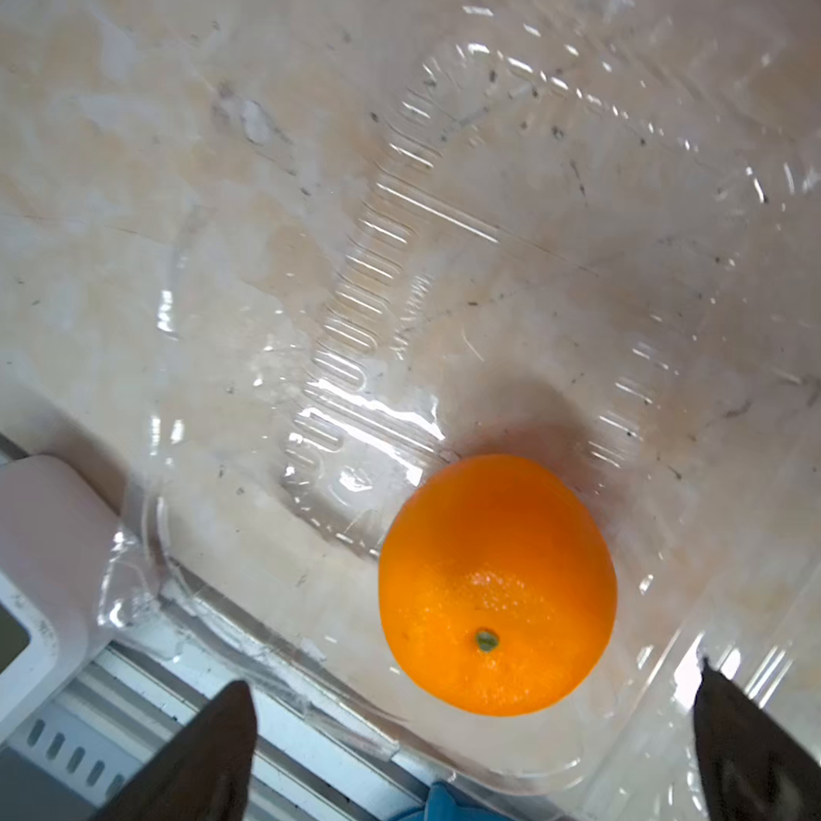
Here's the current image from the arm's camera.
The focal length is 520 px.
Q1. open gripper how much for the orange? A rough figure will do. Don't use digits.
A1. Seven centimetres.

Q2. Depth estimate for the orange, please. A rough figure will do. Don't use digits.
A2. Fifteen centimetres.

